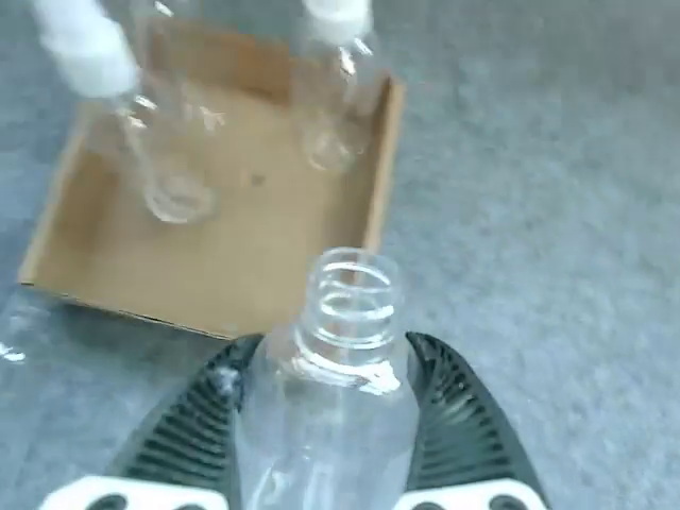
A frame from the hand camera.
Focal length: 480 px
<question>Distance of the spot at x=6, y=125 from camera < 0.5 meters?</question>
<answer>yes</answer>
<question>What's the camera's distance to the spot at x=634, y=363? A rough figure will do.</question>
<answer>0.27 meters</answer>
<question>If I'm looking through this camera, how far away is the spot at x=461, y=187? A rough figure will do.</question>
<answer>0.29 meters</answer>
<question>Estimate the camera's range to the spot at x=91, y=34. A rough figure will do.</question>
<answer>0.15 meters</answer>
